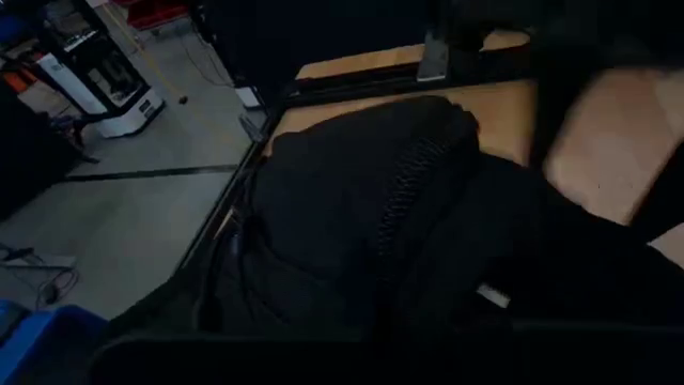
Question: Check whether the distance from the camera to the surface at (126, 113) is below 6 m. Write 1 for yes and 0 for no.
Answer: 1

Question: Okay, the surface at (106, 222) versus the surface at (95, 158): which one's closer to the camera?
Answer: I'd say the surface at (106, 222).

Question: I'd like to know the distance between the surface at (95, 158) and the surface at (504, 139). Report lengths in m.
Answer: roughly 3.71 m

Question: At what distance from the camera does the surface at (198, 159) appear (m)?
Answer: Maybe 2.61 m.

Question: What's the distance to the surface at (72, 60) from the camera position (m)?
Answer: The camera is 2.85 m from the surface at (72, 60).

Question: Given the surface at (646, 165) and the surface at (504, 139), return the one farther from the camera.
Answer: the surface at (504, 139)

Question: How far apart are the surface at (72, 60) and the surface at (126, 113) in real space, point to point (m)?
Answer: My estimate is 0.55 m.

